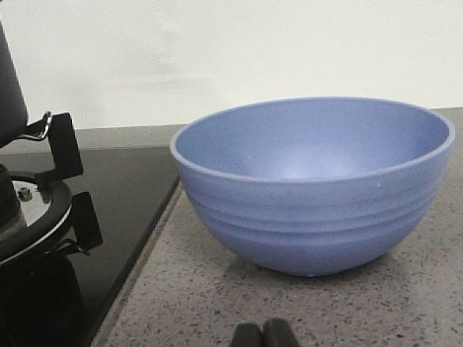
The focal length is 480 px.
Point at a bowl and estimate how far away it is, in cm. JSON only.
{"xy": [309, 186], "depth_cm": 19.8}
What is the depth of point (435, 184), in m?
0.230
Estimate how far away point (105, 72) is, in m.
0.554
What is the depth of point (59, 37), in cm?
53.5
